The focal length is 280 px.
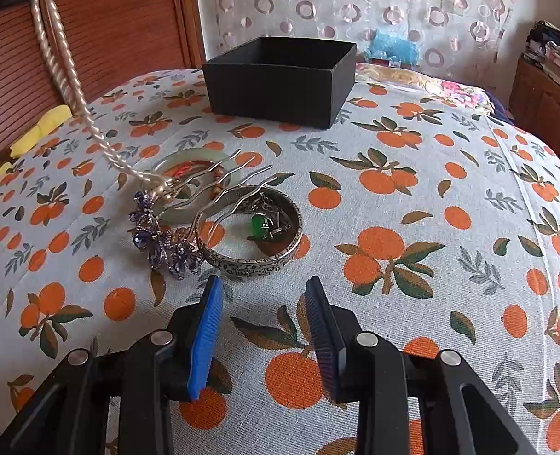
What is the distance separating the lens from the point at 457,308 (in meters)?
0.12

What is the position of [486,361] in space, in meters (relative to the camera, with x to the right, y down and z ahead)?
(0.105, 0.068, 0.102)

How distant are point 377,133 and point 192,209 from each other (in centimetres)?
17.1

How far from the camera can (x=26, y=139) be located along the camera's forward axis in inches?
17.26

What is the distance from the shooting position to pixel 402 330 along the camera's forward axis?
12.1cm

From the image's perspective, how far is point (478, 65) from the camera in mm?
1381

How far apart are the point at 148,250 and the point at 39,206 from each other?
156 millimetres

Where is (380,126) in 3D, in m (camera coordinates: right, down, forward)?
(0.096, -0.094, 0.245)

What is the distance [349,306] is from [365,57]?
204.1cm

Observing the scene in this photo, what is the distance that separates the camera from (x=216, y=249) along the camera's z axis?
15.9 centimetres

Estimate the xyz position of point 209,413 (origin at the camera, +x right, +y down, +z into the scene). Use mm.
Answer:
(-29, 80, 100)

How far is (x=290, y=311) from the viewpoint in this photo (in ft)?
0.43

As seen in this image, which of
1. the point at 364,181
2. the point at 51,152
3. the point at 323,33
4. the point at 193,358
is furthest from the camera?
the point at 323,33

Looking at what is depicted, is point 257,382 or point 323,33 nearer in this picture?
point 257,382

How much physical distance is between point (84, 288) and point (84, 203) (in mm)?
88

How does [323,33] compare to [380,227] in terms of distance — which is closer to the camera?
[380,227]

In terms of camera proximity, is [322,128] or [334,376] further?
[322,128]

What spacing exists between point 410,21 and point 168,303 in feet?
7.15

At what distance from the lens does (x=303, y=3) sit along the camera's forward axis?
1553mm

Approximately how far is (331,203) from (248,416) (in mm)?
132

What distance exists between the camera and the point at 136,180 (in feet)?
0.68

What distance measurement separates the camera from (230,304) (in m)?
0.14

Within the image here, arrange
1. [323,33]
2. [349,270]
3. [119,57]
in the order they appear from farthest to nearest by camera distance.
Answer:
[323,33] → [119,57] → [349,270]
